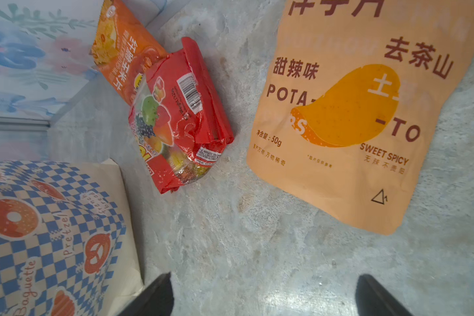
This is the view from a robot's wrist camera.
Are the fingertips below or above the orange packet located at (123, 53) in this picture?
The fingertips appear below the orange packet located at (123, 53) in the picture.
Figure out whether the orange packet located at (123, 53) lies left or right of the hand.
Looks like left.
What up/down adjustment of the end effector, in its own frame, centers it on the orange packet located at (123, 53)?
The up/down move of the end effector in its own frame that lines it up with the orange packet located at (123, 53) is 74 millimetres up.
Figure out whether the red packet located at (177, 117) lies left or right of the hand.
Looks like left.
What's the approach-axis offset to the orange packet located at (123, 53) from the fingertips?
The orange packet located at (123, 53) is 315 millimetres ahead.
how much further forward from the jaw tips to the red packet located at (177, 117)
204 millimetres from the fingertips.
